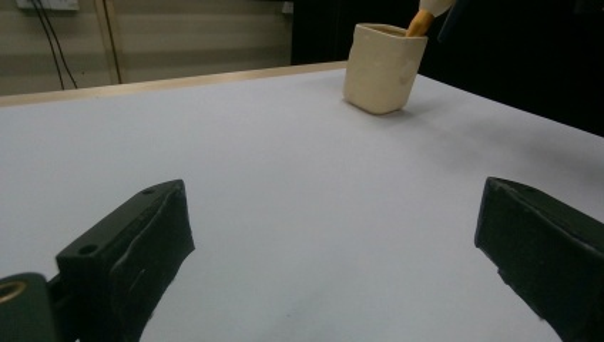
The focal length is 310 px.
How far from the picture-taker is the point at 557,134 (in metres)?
0.481

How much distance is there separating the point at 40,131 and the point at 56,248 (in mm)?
170

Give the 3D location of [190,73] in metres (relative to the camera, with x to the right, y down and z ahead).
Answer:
(-0.570, -0.498, 1.562)

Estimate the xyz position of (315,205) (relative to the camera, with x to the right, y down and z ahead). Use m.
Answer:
(0.011, 0.029, 0.262)

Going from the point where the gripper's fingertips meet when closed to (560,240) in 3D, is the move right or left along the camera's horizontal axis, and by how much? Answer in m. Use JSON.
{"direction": "right", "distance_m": 0.046}

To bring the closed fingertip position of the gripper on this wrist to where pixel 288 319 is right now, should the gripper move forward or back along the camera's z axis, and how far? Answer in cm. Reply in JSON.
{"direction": "forward", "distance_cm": 6.2}

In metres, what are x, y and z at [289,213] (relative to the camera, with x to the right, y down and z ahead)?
(-0.010, 0.033, 0.249)

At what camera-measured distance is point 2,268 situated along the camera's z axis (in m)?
0.178

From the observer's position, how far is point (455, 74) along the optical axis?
100.5 centimetres

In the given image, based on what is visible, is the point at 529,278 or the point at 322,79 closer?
the point at 529,278

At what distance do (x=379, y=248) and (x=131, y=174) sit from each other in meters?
0.214

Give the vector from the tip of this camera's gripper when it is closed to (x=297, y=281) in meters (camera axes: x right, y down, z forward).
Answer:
(-0.013, 0.063, 0.084)

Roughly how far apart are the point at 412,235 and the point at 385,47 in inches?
10.10

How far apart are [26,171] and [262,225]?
0.198m

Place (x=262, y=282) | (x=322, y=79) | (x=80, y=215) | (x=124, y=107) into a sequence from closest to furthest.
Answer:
(x=262, y=282)
(x=80, y=215)
(x=124, y=107)
(x=322, y=79)

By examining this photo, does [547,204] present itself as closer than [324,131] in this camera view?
Yes

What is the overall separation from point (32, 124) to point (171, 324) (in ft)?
0.910

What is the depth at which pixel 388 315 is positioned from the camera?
0.186 m

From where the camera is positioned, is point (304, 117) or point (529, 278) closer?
point (529, 278)

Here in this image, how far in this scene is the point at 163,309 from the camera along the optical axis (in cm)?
17.0

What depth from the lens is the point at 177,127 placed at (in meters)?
0.341

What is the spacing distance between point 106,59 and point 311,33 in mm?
889

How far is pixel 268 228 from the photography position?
232 millimetres

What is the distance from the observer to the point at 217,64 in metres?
1.631

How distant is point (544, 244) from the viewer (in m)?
0.070

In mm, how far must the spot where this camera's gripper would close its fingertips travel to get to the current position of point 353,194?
173

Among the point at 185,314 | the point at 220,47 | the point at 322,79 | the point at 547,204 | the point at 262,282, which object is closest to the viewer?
the point at 547,204
